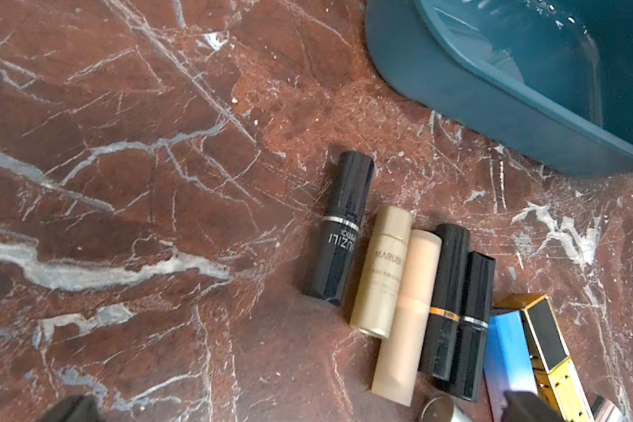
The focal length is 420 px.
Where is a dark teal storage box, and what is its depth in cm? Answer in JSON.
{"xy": [528, 21], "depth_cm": 33.5}
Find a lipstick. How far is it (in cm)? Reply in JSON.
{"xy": [355, 165], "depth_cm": 22.2}
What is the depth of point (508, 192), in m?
0.288
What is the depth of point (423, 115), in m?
0.273
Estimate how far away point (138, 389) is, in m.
0.174
